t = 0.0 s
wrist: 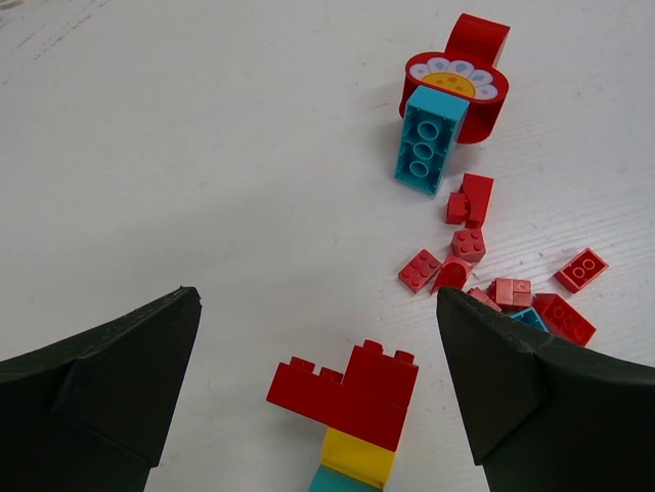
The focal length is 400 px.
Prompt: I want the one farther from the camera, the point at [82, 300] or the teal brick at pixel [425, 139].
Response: the point at [82, 300]

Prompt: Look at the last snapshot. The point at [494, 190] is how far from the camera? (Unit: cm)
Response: 26.9 centimetres

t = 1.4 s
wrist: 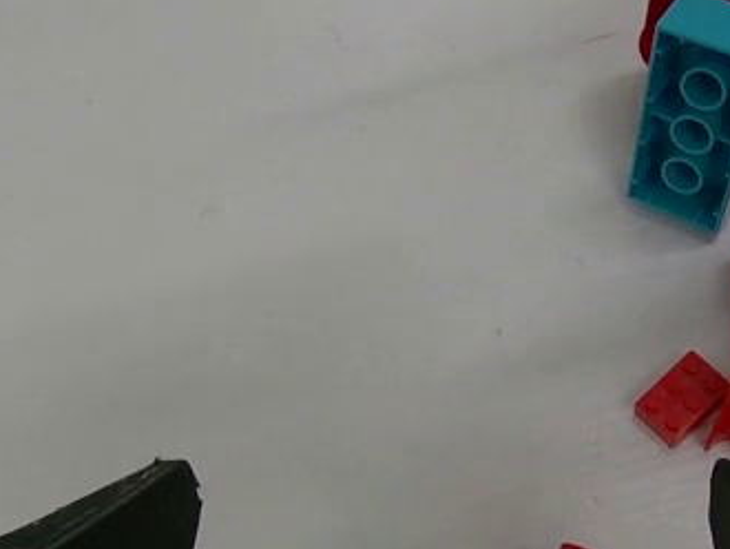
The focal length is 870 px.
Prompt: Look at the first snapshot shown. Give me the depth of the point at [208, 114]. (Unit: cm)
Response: 33.1 centimetres

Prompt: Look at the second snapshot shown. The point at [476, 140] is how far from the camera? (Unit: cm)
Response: 30.1 centimetres

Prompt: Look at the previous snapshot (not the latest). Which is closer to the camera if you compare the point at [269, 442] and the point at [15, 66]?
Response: the point at [269, 442]

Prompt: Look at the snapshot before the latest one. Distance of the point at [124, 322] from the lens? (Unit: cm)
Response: 10.8 centimetres

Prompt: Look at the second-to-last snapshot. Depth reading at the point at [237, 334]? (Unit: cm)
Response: 26.4 centimetres

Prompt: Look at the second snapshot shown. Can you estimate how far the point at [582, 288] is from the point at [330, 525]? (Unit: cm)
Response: 10.6 centimetres

